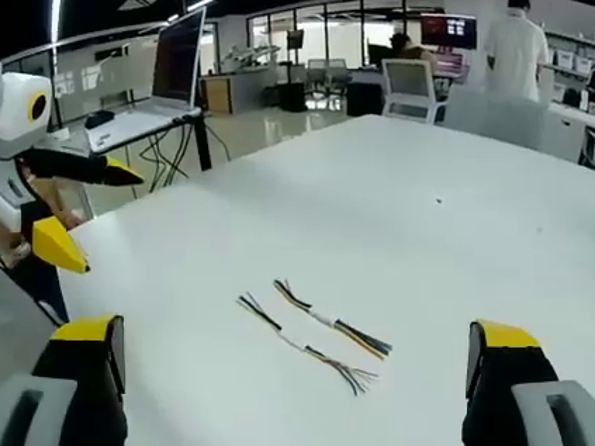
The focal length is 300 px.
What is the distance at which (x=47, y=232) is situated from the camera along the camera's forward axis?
0.474 ft

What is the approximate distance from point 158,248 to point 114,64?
19.280 feet

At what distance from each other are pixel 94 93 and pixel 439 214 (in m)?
5.986

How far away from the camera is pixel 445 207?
1.646 feet

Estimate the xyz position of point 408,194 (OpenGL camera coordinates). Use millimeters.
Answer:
(217, 52, -550)

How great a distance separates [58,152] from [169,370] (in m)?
0.241

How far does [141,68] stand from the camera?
4.612 metres

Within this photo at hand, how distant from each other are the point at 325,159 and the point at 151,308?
1.800 feet

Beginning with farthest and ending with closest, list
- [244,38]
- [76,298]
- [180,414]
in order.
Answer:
[244,38] > [76,298] > [180,414]

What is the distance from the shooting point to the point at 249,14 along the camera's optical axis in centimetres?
506.8

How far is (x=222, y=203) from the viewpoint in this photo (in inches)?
21.87

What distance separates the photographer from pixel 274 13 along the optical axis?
16.361ft

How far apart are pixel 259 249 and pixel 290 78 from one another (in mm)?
5228

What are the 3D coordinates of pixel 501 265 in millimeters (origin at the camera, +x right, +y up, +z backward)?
(294, -68, -354)

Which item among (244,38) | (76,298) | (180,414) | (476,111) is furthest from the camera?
(244,38)

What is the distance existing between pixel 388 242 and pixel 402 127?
2.409 ft

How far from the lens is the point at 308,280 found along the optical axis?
0.369 m

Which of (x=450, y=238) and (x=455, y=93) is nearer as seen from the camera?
(x=450, y=238)

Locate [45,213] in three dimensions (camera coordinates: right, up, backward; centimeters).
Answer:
(-18.3, 0.2, -15.9)

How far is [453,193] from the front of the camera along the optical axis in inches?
21.61

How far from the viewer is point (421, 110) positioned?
2.022 m

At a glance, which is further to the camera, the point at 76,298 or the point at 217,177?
the point at 217,177

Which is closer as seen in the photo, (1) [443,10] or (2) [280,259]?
(2) [280,259]
